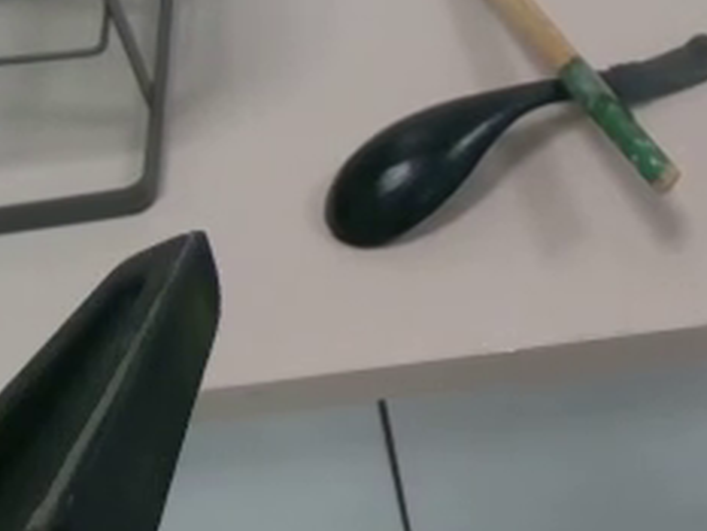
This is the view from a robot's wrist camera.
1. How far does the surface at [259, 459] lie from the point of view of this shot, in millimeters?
roughly 362 millimetres
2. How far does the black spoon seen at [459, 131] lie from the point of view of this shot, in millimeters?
roughly 331 millimetres
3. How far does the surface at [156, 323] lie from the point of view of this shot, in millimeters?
roughly 109 millimetres
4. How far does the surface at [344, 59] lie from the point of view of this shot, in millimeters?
roughly 408 millimetres
